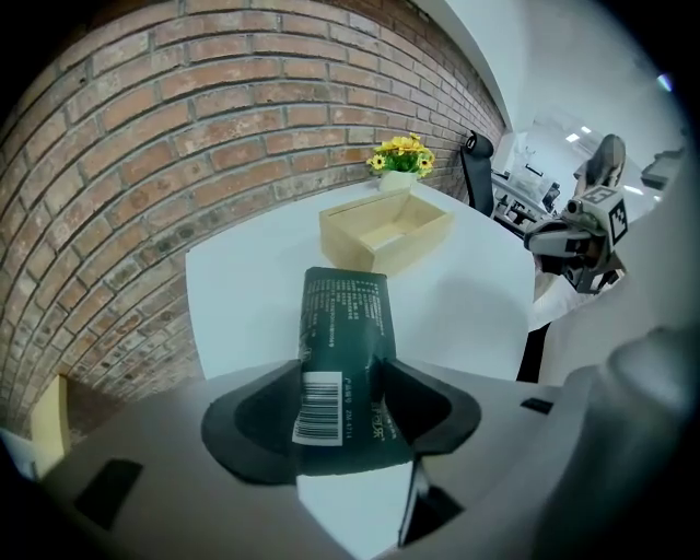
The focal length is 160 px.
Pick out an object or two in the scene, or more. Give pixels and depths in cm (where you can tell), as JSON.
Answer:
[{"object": "dark green tissue pack", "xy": [341, 328]}, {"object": "light wooden holder", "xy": [388, 233], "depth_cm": 33.8}]

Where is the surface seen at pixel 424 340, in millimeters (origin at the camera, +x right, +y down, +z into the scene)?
(101, 80, 200)

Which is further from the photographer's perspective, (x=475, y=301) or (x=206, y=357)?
(x=475, y=301)

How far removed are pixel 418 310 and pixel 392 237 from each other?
0.17 meters

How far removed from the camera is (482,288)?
25.7 cm

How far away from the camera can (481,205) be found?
912 millimetres

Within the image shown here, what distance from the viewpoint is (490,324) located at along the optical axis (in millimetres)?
212

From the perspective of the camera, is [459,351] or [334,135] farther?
[334,135]

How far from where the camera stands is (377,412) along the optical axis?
3.35 inches

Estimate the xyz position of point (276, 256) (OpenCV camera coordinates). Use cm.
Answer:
(-13.2, -4.4, 28.6)

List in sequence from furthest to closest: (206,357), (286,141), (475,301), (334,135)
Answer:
1. (334,135)
2. (286,141)
3. (475,301)
4. (206,357)

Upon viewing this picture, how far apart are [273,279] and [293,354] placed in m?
0.13

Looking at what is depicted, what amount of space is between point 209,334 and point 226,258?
0.16 m

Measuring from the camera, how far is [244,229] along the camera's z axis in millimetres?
343

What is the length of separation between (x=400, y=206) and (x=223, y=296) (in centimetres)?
38.5

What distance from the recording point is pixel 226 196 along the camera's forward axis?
0.30 meters

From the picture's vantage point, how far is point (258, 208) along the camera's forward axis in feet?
1.21

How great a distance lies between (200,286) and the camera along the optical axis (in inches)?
9.33
